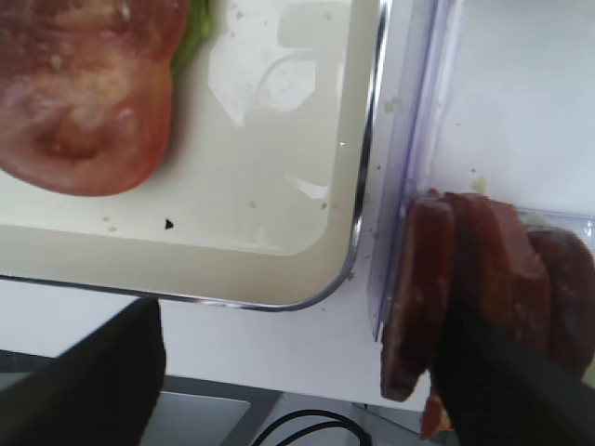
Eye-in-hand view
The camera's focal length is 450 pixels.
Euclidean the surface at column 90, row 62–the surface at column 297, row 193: 8.1 cm.
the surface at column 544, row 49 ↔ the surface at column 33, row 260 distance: 19.9 cm.
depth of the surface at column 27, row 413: 6.8 cm.
